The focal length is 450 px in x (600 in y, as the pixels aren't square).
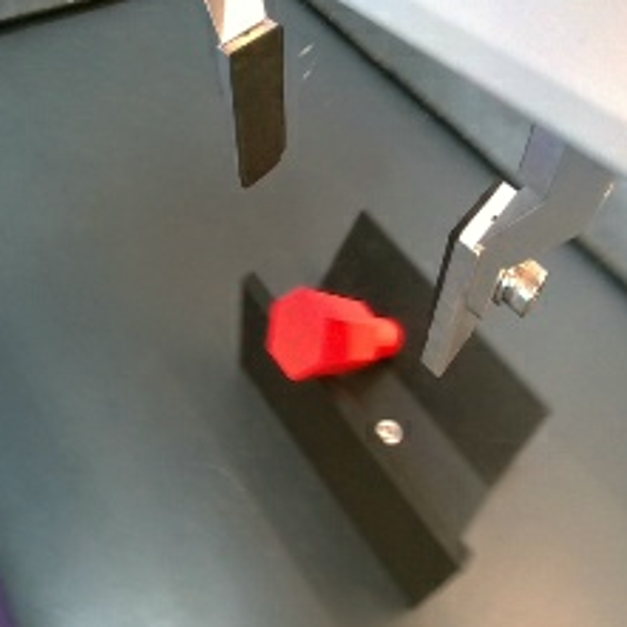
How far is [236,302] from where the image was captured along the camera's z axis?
0.24 m

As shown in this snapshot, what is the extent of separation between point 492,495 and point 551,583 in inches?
1.47

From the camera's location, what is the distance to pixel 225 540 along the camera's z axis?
0.608ft

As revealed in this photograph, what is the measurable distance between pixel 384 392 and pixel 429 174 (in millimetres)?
158

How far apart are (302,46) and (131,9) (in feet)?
0.46

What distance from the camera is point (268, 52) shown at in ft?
0.50

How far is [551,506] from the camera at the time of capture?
219 mm

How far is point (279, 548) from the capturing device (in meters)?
0.19

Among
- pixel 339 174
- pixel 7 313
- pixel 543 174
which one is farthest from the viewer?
pixel 339 174

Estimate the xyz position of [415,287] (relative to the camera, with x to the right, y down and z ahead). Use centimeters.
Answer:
(5.2, -1.0, 22.7)

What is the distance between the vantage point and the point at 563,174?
0.09 m

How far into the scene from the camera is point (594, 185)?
0.09 meters

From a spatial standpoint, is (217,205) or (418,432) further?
(217,205)

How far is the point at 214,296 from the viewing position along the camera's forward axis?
245mm

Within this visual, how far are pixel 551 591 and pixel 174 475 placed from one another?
17.5 cm

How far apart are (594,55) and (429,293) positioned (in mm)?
164

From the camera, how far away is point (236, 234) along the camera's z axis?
10.61 inches

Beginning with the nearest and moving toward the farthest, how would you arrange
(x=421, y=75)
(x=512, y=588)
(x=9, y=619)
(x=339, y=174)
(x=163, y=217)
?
(x=9, y=619), (x=512, y=588), (x=163, y=217), (x=339, y=174), (x=421, y=75)

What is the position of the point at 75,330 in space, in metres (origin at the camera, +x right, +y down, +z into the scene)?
(-0.119, 0.006, 0.220)

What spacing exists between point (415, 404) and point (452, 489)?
0.04 m

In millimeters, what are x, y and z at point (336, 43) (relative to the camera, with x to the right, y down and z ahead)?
(20, -178, 396)

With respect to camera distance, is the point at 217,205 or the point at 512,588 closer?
the point at 512,588

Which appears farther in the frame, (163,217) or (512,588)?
(163,217)
